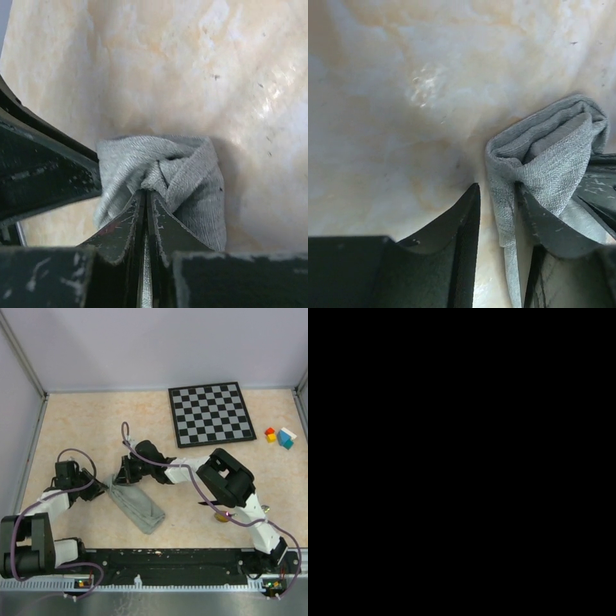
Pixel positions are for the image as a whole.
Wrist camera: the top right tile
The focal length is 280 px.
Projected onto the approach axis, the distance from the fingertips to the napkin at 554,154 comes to 0.008 meters.
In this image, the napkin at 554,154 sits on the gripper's right.
